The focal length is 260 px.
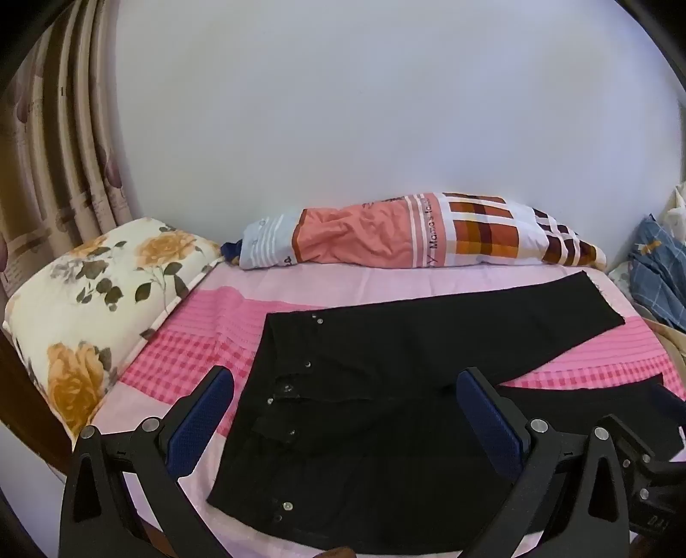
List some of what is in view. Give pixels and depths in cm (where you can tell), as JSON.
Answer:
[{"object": "floral pillow", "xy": [94, 296]}, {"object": "pink checked bed sheet", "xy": [193, 344], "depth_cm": 44.5}, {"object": "rolled patterned quilt", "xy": [407, 232], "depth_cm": 57.5}]

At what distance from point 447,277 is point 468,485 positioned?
436 millimetres

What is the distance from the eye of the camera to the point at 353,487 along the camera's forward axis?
0.726 feet

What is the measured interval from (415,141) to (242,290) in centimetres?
55.9

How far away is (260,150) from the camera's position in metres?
0.641

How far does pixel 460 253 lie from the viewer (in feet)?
1.834

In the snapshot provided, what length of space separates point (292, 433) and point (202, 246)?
21.91 inches

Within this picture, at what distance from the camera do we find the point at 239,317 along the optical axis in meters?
0.490

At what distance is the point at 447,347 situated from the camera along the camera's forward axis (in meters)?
0.380

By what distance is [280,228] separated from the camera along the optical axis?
0.647 m

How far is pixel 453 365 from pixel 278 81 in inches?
29.45

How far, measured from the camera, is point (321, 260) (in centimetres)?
64.5

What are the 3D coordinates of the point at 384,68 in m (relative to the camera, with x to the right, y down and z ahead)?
(0.098, -0.540, 0.473)

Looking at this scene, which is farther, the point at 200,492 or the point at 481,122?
the point at 481,122

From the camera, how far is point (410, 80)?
1.590 ft

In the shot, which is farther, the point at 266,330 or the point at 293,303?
the point at 293,303

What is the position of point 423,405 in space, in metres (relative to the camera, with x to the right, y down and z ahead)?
(0.100, 0.146, 0.299)

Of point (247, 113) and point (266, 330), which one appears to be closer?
point (266, 330)
